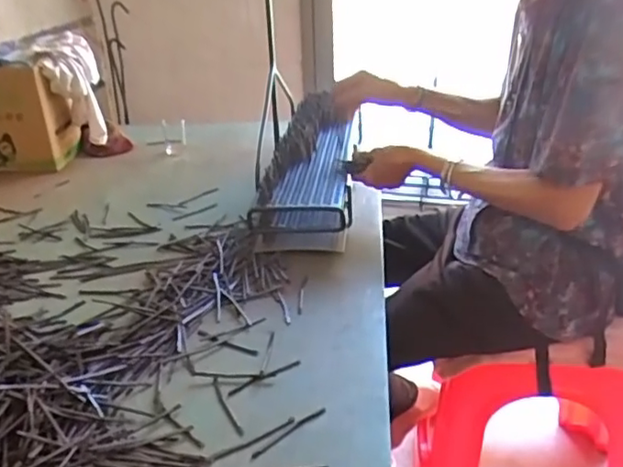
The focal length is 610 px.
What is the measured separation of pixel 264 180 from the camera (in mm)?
982

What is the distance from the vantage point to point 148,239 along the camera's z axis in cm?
104.7

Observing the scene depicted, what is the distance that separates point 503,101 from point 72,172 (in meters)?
0.935

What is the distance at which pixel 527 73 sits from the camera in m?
1.023

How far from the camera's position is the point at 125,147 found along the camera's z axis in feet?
4.800

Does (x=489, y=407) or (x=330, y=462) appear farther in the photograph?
(x=489, y=407)

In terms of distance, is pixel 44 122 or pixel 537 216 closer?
pixel 537 216

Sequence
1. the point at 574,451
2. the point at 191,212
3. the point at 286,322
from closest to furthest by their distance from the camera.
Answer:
the point at 286,322
the point at 191,212
the point at 574,451

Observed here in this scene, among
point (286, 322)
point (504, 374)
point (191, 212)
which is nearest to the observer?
point (286, 322)

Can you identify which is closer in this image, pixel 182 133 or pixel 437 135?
pixel 437 135

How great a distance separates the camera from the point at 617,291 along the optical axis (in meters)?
0.959

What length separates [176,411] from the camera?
0.655 m

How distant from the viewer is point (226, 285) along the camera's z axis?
88.2 cm

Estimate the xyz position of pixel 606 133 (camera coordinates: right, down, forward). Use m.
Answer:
(0.363, -0.124, 0.780)

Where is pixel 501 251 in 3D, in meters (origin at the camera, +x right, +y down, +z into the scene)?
(0.287, 0.028, 0.947)

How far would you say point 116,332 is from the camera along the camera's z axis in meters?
0.787

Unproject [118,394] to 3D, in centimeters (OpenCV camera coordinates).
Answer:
(-22.0, 18.3, 68.0)

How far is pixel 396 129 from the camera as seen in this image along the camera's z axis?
4.288ft

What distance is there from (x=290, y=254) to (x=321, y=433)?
37.7 centimetres

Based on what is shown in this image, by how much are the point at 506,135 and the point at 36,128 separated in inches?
40.00

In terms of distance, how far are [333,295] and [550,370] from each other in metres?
0.379

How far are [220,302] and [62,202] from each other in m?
0.606

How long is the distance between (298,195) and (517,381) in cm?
45.6
